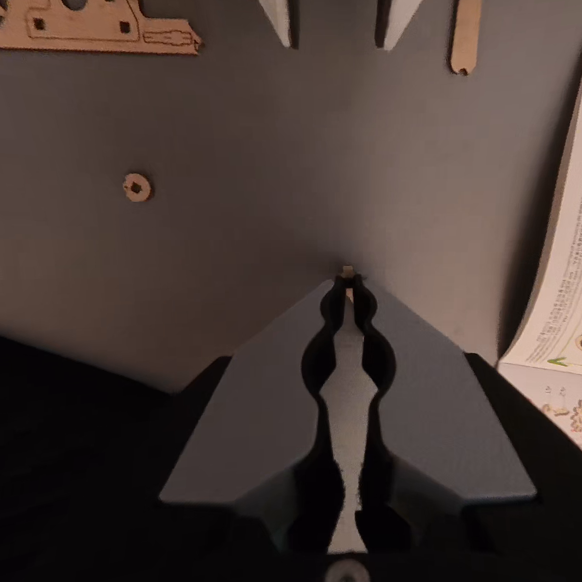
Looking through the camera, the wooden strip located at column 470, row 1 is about 0.132 m away.
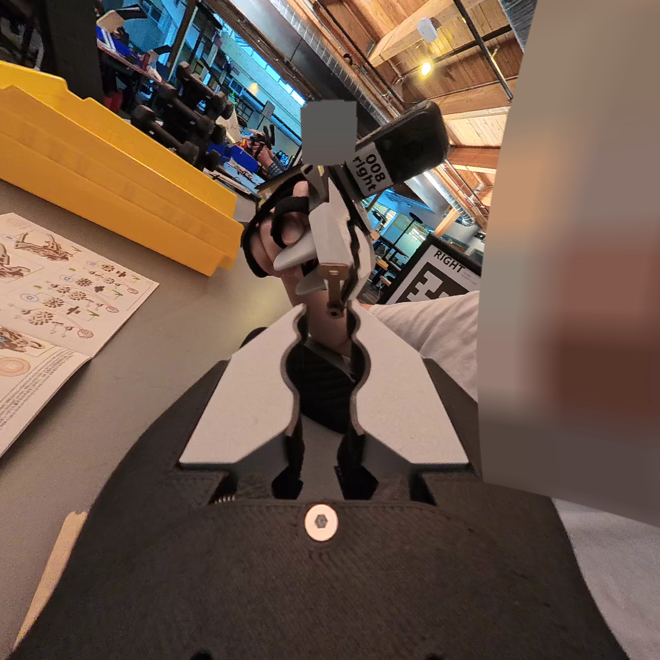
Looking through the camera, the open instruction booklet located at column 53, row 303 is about 0.229 m away.
